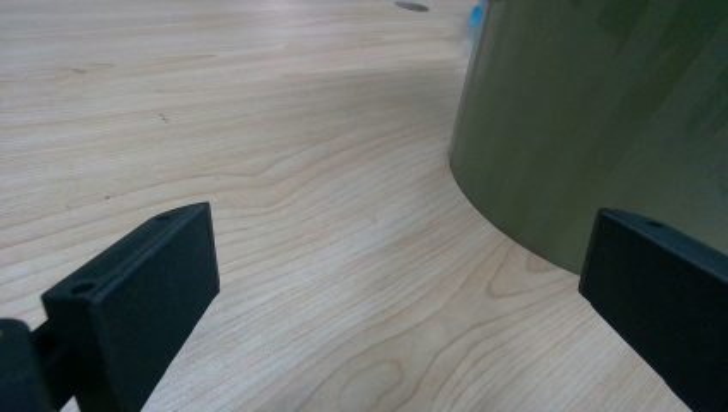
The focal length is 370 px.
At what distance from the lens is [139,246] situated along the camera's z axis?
0.067m

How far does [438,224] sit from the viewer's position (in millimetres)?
186

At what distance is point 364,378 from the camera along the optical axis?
12.4 centimetres

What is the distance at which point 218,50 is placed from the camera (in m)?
0.308

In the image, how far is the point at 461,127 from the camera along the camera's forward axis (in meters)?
0.207

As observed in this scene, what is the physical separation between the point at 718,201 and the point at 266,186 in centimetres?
19.0

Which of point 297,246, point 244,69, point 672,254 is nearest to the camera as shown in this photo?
point 672,254

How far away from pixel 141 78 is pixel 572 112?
264 millimetres

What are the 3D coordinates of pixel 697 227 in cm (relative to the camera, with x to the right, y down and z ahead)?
(13.4, 0.9, 14.7)

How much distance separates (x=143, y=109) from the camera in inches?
8.93

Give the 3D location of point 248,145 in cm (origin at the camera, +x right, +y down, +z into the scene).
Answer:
(-6.6, -3.5, 21.4)

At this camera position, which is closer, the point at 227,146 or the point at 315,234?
the point at 315,234

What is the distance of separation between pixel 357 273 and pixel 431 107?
174 mm

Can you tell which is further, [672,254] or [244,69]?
[244,69]

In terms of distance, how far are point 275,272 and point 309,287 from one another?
16 millimetres

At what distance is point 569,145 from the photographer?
149mm

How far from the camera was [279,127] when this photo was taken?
0.761 ft
